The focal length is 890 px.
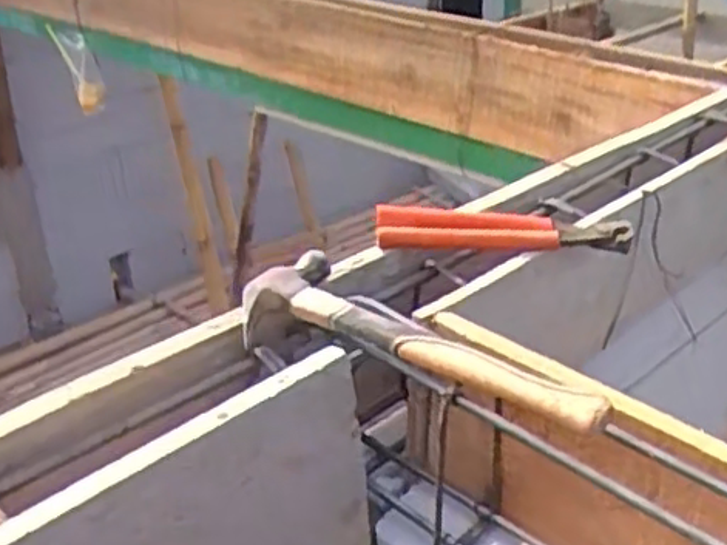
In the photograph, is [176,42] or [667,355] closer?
[667,355]

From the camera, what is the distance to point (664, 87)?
130.7cm

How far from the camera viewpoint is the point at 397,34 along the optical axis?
64.33 inches

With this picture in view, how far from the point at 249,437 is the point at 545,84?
105.9cm

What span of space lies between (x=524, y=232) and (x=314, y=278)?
7.95 inches

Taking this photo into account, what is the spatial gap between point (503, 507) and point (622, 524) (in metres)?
0.10

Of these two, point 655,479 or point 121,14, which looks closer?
point 655,479

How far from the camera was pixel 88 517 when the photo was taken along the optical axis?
486 mm

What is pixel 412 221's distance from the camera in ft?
2.58

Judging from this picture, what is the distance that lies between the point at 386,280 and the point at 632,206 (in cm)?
28.3

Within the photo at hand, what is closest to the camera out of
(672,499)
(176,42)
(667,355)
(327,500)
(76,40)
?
(672,499)

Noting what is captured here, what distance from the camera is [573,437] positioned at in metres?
0.59

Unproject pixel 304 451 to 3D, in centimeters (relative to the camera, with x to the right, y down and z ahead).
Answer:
(-3.8, 11.8, 58.5)

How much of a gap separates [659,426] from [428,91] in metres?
1.19

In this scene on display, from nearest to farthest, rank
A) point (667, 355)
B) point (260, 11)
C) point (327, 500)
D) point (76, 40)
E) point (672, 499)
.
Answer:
point (672, 499) → point (327, 500) → point (667, 355) → point (260, 11) → point (76, 40)

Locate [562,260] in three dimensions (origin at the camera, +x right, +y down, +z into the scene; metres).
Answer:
(0.177, -0.011, 0.784)

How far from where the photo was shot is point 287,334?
0.69 m

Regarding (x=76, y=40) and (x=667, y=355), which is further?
(x=76, y=40)

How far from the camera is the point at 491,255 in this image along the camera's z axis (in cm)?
78.0

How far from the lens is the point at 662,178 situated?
93.2 centimetres

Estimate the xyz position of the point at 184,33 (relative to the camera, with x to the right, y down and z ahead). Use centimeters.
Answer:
(-38.1, -51.0, 191.2)

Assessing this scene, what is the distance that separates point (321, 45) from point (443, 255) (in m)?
1.01

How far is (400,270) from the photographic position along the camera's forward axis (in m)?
0.79
